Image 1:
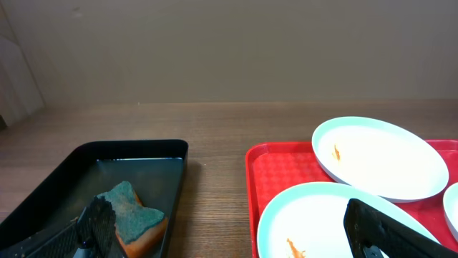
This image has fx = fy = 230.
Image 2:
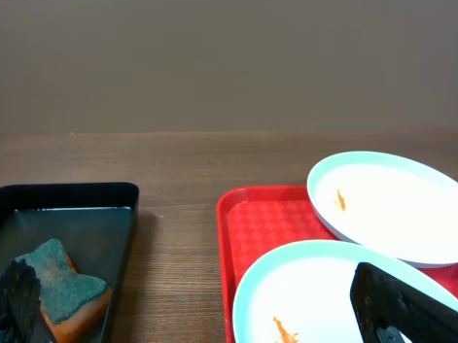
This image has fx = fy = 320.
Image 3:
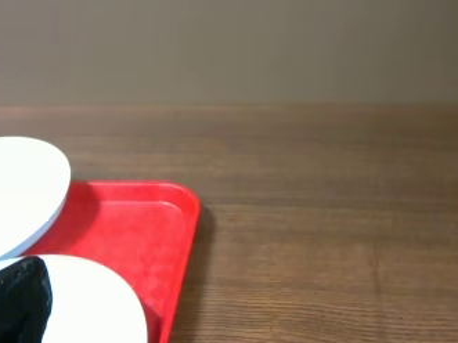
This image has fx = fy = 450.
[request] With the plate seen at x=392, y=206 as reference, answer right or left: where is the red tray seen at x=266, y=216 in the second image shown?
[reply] left
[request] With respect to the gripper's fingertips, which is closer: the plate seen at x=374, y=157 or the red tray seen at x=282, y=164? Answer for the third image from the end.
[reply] red tray
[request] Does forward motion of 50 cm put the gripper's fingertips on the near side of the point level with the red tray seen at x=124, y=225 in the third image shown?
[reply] nope
